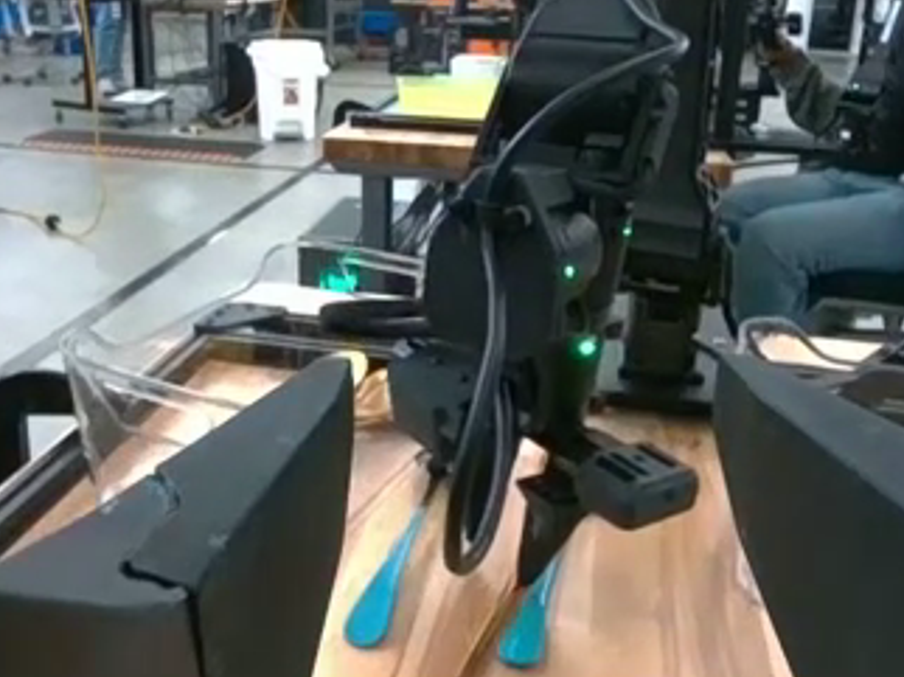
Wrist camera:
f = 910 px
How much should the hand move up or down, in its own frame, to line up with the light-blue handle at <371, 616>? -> 27.9 cm down
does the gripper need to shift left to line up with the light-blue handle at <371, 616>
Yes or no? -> Yes
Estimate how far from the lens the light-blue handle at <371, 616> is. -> 45.9 cm
